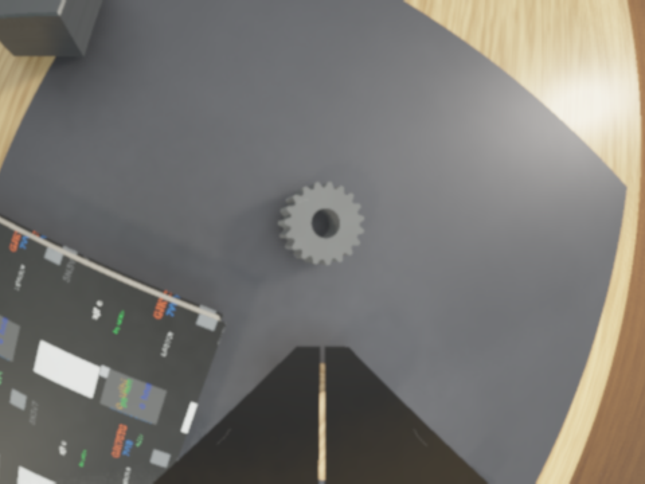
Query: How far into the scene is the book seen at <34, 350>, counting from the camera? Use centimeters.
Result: roughly 12.6 centimeters
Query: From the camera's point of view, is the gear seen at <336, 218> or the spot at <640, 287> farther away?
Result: the spot at <640, 287>
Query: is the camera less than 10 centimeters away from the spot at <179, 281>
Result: no
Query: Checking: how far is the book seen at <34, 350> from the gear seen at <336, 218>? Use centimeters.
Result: roughly 14.6 centimeters
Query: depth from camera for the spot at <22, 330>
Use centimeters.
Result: roughly 12.4 centimeters
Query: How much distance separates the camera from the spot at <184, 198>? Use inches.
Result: roughly 6.5 inches
